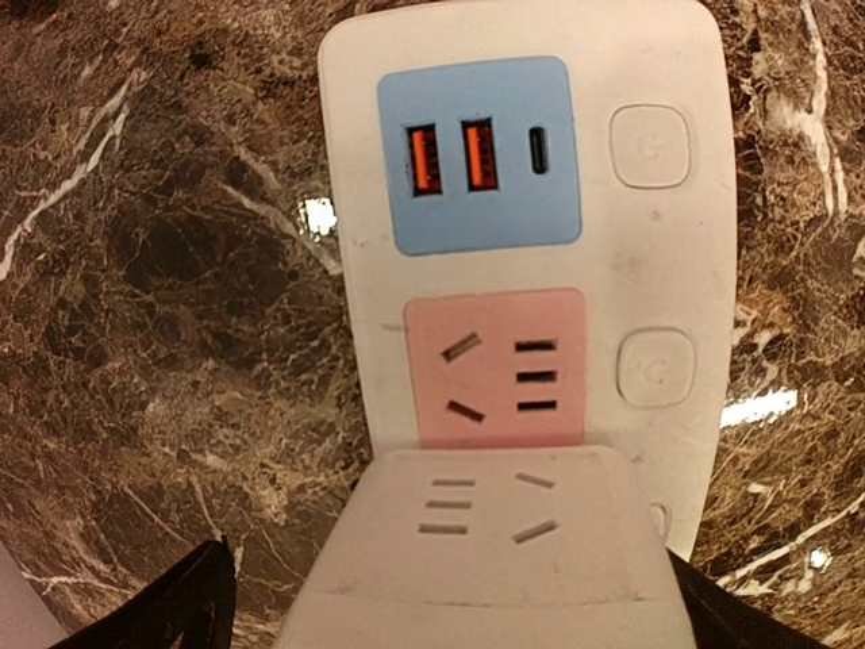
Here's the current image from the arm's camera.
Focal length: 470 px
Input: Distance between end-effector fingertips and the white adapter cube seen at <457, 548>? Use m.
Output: Roughly 0.034 m.
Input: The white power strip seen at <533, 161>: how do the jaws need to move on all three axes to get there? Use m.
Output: The fingertips need to go 0.017 m right, 0.082 m up and 0.018 m forward.
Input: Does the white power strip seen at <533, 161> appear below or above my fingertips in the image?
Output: In the image, the white power strip seen at <533, 161> is above the fingertips.
